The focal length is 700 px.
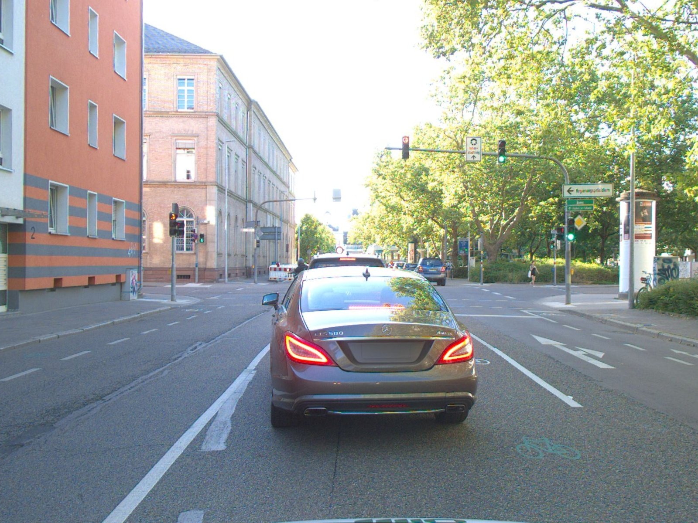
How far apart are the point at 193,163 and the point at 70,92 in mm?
24224

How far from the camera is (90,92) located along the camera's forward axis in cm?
2232

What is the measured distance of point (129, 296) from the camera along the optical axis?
25.9m

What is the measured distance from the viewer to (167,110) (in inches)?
1750

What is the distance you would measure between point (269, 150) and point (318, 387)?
6505cm

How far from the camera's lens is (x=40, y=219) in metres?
18.7

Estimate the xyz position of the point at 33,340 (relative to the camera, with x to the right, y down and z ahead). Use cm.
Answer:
(-596, 142, 1356)

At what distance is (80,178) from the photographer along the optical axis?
21518 millimetres

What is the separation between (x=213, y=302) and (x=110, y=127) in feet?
22.9

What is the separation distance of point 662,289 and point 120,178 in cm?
1828

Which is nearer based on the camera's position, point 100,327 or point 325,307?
point 325,307

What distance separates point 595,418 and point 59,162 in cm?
1736

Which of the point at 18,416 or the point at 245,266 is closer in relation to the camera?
the point at 18,416

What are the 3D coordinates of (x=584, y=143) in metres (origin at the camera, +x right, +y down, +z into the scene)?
(15.77, -7.56, 46.63)

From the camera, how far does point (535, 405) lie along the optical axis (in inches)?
300

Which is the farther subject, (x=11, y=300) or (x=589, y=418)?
(x=11, y=300)

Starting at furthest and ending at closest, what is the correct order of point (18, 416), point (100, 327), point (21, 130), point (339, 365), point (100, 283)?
point (100, 283) → point (21, 130) → point (100, 327) → point (18, 416) → point (339, 365)

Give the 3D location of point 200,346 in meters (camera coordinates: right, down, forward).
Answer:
(-2.74, 1.49, 13.09)

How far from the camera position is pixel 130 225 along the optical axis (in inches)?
1032

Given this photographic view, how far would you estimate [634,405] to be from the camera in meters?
7.64

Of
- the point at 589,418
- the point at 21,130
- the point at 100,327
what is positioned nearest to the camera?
the point at 589,418

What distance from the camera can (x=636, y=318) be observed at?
18.8 m

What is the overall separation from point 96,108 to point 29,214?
19.1 feet
